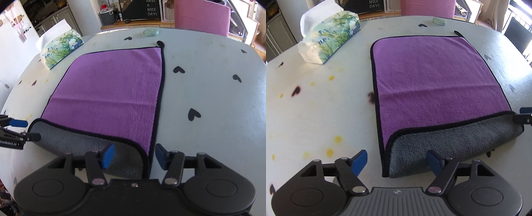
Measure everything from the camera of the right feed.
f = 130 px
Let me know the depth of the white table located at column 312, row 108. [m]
0.208 m
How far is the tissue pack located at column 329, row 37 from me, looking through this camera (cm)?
23.4 cm
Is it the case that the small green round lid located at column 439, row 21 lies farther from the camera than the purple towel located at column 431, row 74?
yes
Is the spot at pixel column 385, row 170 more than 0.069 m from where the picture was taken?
yes
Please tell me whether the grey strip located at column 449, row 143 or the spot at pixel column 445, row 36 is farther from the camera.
the spot at pixel column 445, row 36
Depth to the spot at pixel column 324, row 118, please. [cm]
19.9 cm
